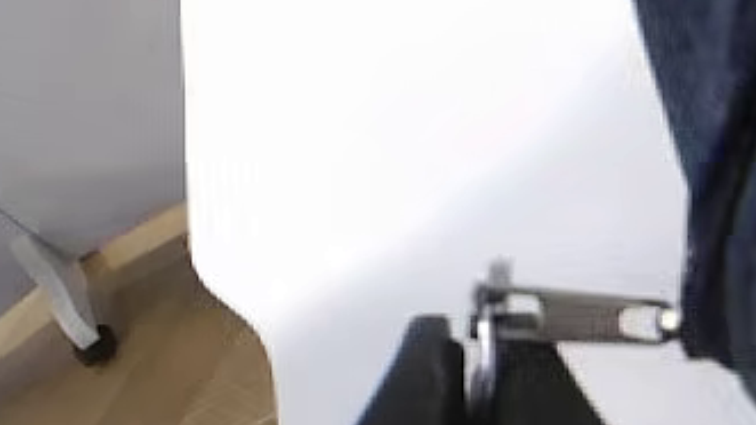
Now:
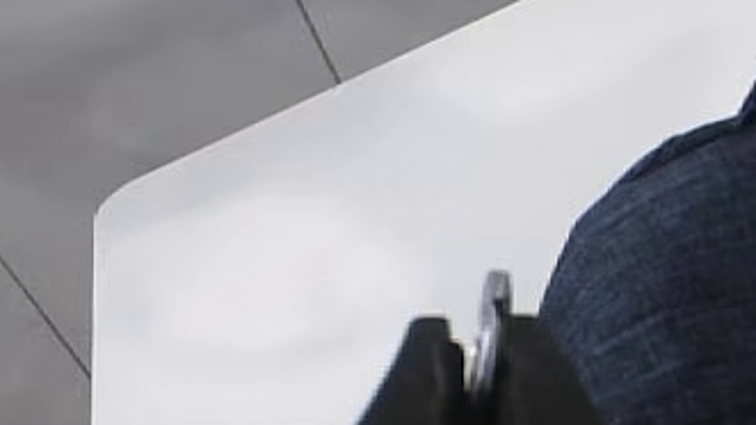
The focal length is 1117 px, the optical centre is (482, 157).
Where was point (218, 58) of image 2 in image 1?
out of view
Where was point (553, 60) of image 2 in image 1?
out of view
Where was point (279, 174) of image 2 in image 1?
out of view
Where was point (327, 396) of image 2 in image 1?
out of view
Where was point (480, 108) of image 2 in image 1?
out of view
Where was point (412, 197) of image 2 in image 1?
out of view
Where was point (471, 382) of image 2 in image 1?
on the gripper
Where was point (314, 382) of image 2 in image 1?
out of view
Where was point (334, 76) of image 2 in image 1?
out of view
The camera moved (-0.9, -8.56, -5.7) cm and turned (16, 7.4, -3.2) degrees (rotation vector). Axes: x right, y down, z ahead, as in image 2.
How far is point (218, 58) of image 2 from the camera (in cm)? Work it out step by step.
Same point in image 1: out of view, so can't triangulate
Depth by eye ~ 113.1 cm
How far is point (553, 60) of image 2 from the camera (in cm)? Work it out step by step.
Same point in image 1: out of view, so can't triangulate
Depth by eye ~ 67.6 cm
